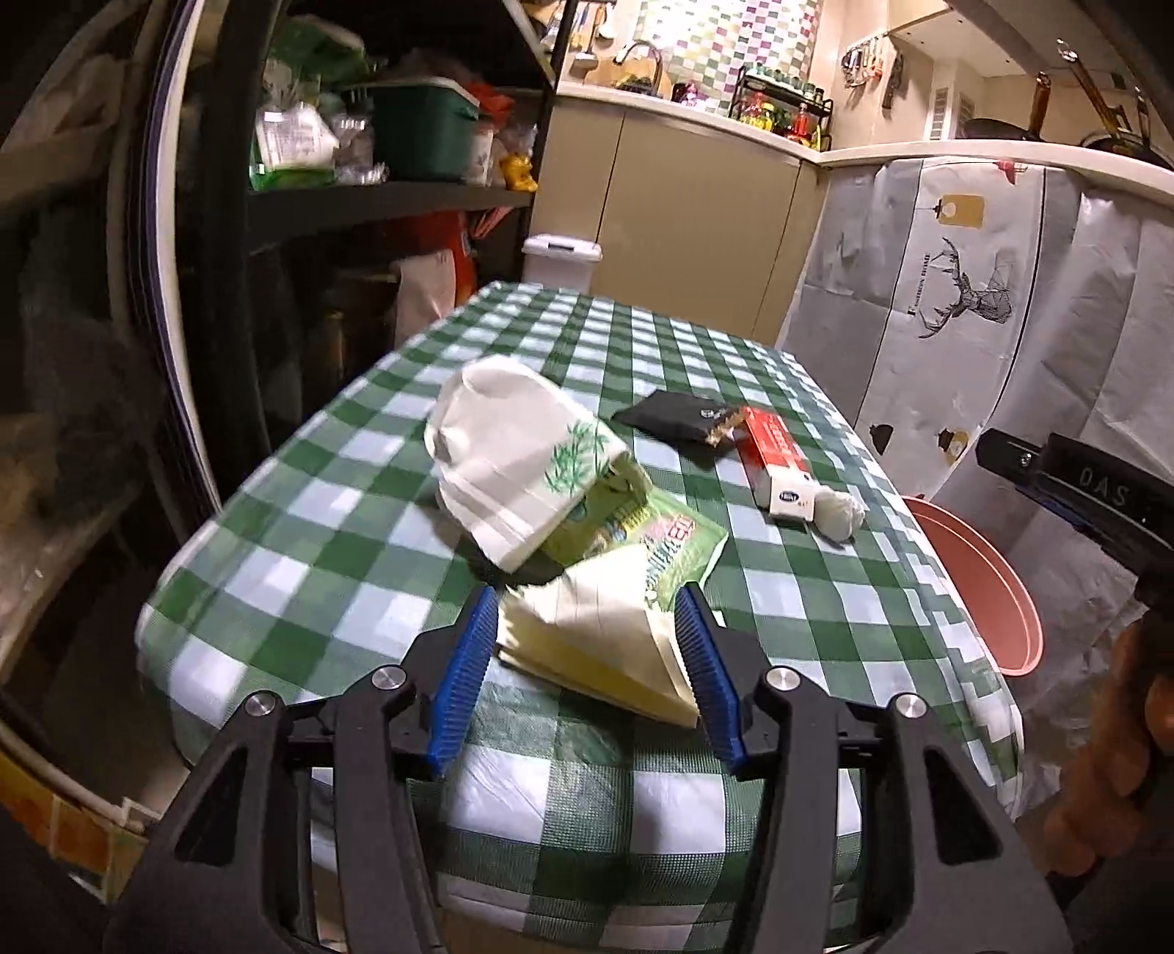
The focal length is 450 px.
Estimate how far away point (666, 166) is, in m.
1.070
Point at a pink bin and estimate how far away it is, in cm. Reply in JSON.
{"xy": [972, 568], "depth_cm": 38.8}
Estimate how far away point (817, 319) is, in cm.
99.9
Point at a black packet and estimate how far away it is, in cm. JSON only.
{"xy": [666, 415], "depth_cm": 33.4}
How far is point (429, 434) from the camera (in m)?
0.209
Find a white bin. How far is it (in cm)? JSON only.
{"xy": [556, 260], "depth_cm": 102.4}
